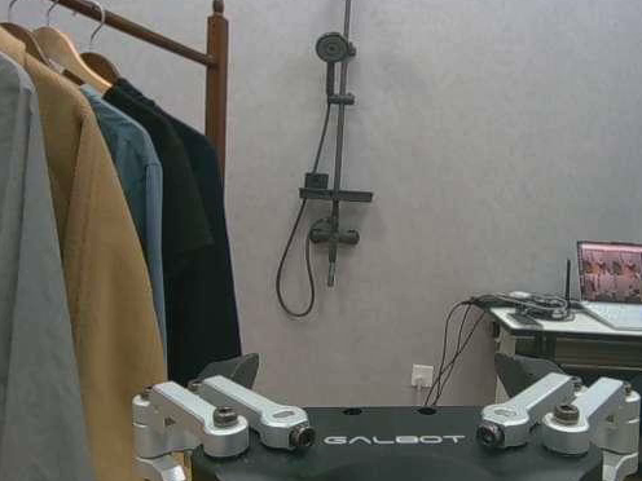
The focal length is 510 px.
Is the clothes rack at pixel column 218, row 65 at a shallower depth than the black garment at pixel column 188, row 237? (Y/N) N.
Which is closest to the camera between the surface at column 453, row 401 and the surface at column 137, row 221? surface at column 137, row 221
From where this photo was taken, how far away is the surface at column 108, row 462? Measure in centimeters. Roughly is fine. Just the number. 61
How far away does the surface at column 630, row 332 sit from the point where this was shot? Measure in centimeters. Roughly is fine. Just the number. 147
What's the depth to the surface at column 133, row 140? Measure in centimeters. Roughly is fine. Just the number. 72
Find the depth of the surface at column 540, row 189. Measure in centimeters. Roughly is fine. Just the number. 196
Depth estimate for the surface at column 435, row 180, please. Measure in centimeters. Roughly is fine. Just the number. 199
